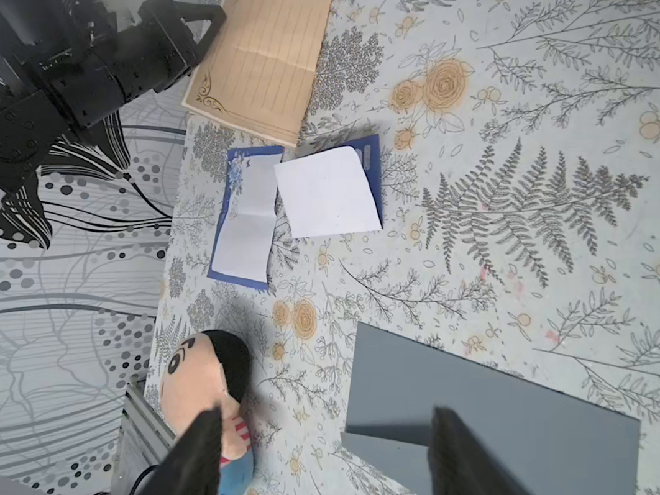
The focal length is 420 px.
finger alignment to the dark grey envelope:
154 mm right and 169 mm down.
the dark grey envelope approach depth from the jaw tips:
114 mm.
